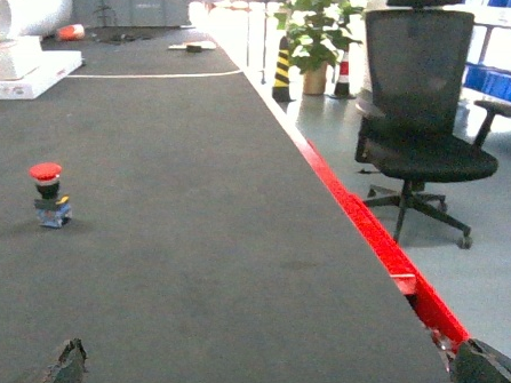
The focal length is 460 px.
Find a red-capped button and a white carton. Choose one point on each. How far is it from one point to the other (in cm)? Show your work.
Red-capped button: at (47, 170), depth ~ 57.8 cm
White carton: at (57, 65), depth ~ 141.4 cm
Difference in the image plane ~ 55.6 cm
Depth difference = 141.4 - 57.8 = 83.6 cm
Straight-line distance = sqrt(difference in the image plane**2 + depth difference**2) = sqrt(55.6**2 + 83.6**2) = 100.4 cm
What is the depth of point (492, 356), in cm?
9.1
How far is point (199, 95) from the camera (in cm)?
126.9
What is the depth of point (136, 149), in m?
0.902
